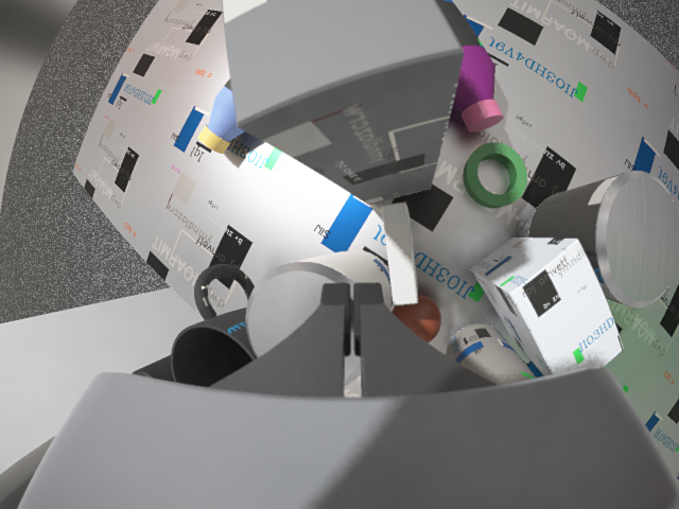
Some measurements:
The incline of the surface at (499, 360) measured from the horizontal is 90°.
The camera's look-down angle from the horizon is 75°.
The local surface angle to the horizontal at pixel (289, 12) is 0°.
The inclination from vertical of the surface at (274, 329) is 90°.
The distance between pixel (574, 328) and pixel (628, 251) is 4.9cm.
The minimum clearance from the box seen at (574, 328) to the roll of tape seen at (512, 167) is 2.6cm.
